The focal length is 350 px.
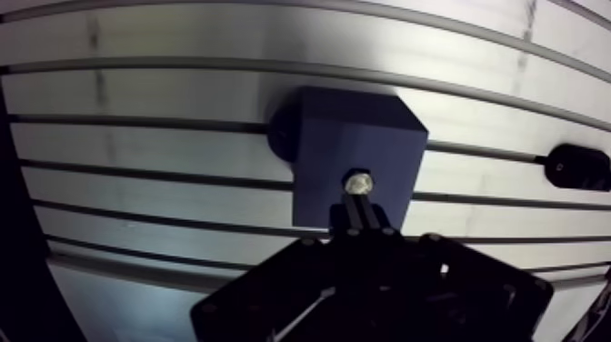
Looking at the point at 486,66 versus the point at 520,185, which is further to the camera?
the point at 520,185

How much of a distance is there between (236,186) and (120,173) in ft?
0.36

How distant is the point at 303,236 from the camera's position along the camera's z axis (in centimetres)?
32.0

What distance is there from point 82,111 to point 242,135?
14.5cm

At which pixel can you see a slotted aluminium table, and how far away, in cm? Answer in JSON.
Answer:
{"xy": [182, 37], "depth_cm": 23.1}

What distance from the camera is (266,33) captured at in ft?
0.76

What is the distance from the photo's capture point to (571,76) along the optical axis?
23.2 centimetres

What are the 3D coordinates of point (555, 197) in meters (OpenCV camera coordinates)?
(0.284, 0.025, 0.297)

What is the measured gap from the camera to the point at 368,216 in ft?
0.49

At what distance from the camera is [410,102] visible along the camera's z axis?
0.833 feet

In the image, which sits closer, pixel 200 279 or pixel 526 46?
pixel 526 46

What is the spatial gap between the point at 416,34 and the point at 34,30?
31.2cm

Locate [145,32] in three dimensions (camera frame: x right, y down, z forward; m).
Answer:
(-0.109, -0.106, 0.228)

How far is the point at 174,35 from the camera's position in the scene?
23.0 cm

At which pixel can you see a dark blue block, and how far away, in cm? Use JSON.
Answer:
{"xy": [364, 136], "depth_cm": 19.5}

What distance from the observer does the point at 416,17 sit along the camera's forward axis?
0.23 metres

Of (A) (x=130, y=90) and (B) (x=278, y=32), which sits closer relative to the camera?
(B) (x=278, y=32)

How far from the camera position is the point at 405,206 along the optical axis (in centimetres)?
21.6

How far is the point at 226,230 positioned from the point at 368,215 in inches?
7.66
